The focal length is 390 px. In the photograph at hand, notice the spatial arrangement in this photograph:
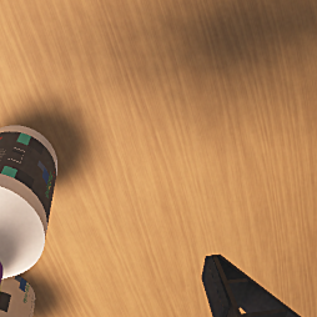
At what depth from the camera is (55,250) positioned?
339mm

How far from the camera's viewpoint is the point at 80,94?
0.289 m

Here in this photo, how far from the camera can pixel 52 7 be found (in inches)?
10.24

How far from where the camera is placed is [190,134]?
1.038 feet

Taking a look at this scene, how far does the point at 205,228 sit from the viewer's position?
0.355 meters

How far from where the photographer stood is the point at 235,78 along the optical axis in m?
0.305

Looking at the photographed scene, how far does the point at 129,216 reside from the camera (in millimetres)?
337
